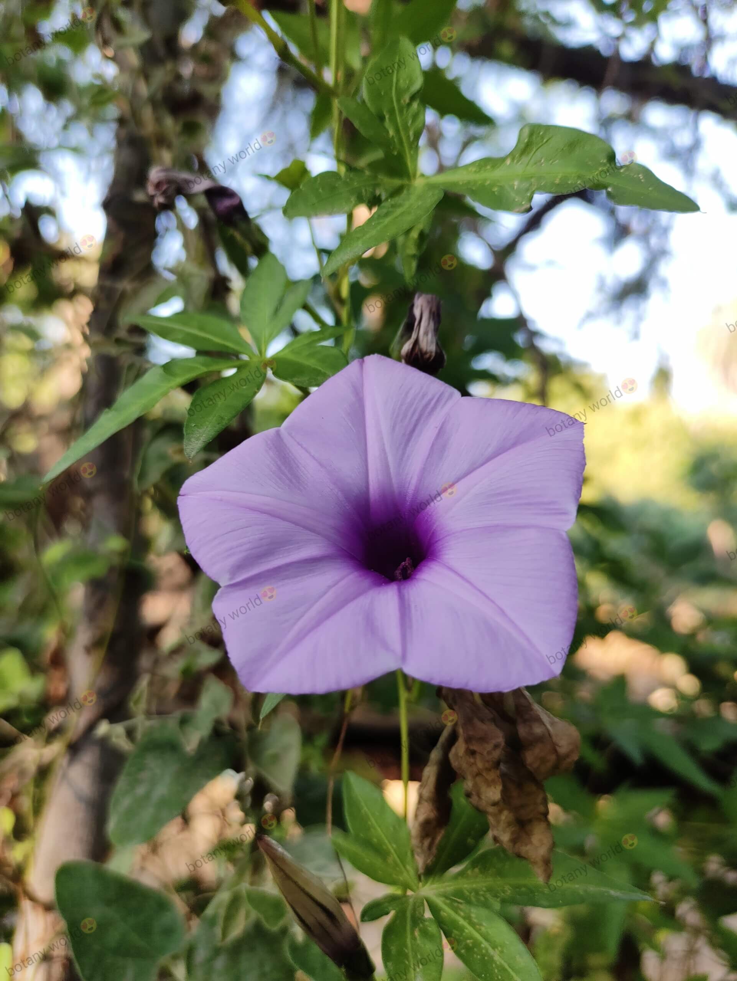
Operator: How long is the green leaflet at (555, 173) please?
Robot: About 2.1 in.
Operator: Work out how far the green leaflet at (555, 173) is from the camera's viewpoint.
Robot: About 6.5 in.
